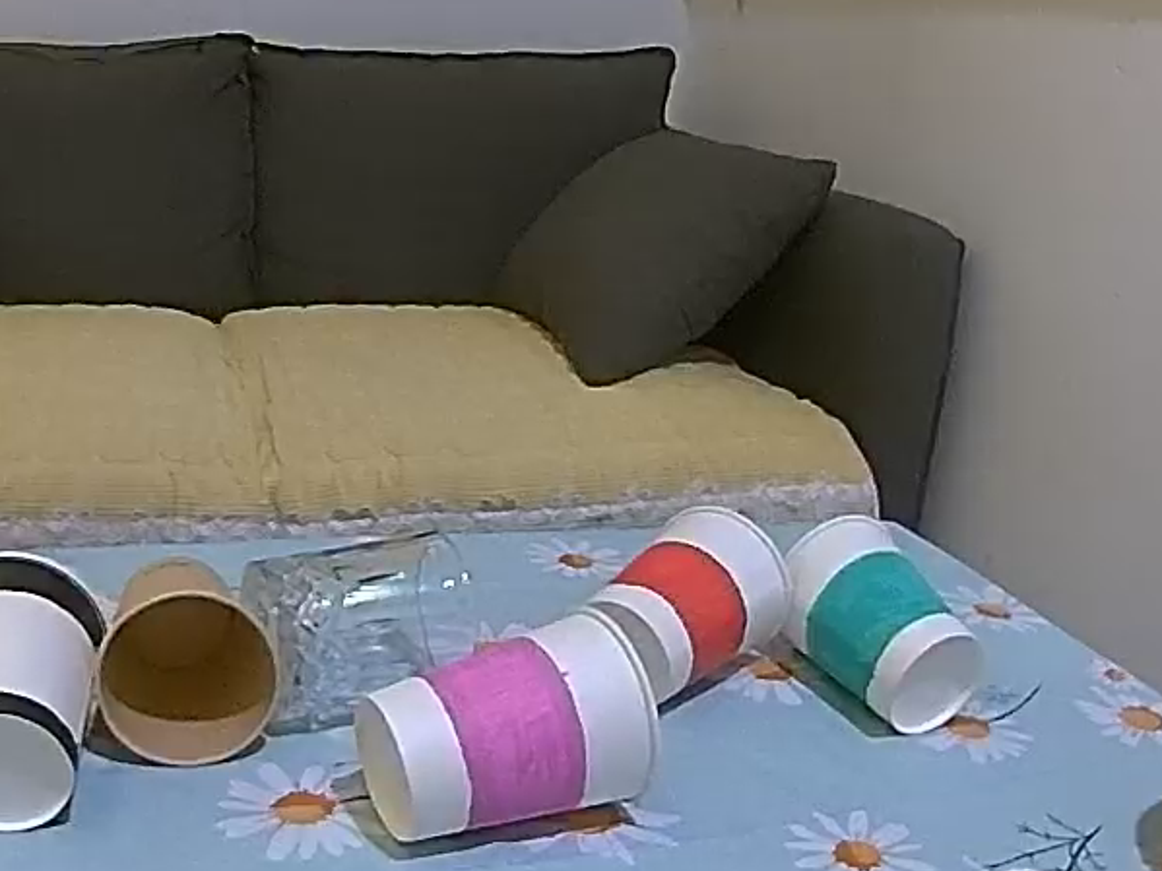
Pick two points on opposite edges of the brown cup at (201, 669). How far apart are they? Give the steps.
Actual size ≈ 7.0 cm
Opposite edges: (104, 650), (279, 685)
Apparent size = √((279 − 104)² + (685 − 650)²) = 178 px
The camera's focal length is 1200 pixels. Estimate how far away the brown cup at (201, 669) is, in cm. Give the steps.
Distance = focal length × actual size ÷ apparent size = 1200 × 7.0 ÷ 178 = 47.2 cm
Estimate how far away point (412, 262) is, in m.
1.44
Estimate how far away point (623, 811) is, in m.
0.45
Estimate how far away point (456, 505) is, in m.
1.00
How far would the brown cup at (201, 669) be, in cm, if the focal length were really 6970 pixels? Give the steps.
Distance = focal length × actual size ÷ apparent size = 6970 × 7.0 ÷ 178 = 274.1 cm
